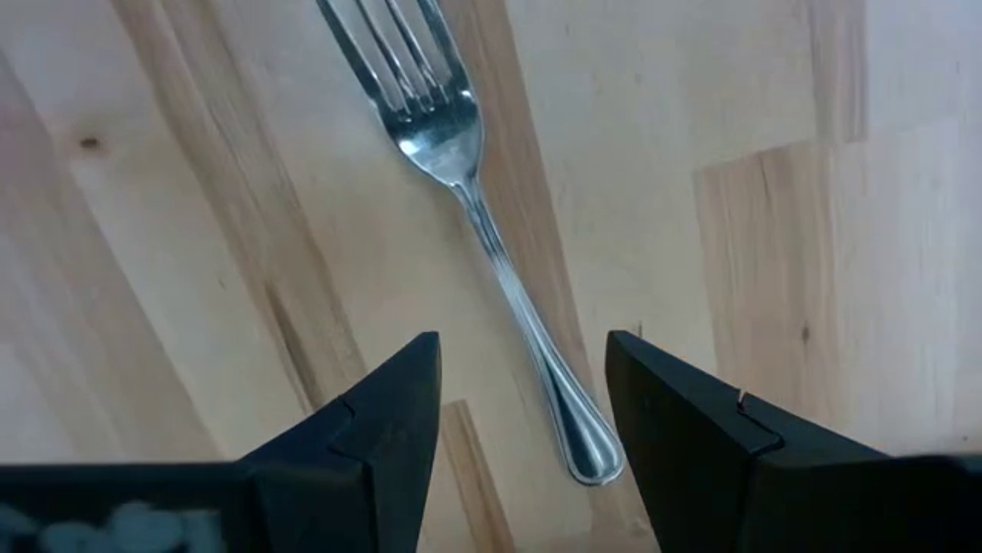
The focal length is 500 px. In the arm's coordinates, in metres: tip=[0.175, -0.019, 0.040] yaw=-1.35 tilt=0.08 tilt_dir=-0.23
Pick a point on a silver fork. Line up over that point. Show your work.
Silver fork: pixel (431, 120)
Spot straight below the gripper: (516, 284)
Error right in the image ≈ -0.025 m
Error up in the image ≈ 0.050 m
Image right, in the arm's axes = (cos(yaw), sin(yaw)) = (cos(-1.35), sin(-1.35)) = (0.219, -0.976)
Image up, in the arm's axes = (-sin(yaw), cos(yaw)) = (0.976, 0.219)
Move = error right × image right + error up × image up = -0.025 × (0.219, -0.976) + 0.050 × (0.976, 0.219) = (0.043, 0.035) m
Target = tip + move = (0.175, -0.019) + (0.043, 0.035) = (0.218, 0.016) m
Distance to move = √(0.043² + 0.035²) = 0.055 m
Lined up before the move (within 0.02 m)? 0.055 ≥ 0.02, so no
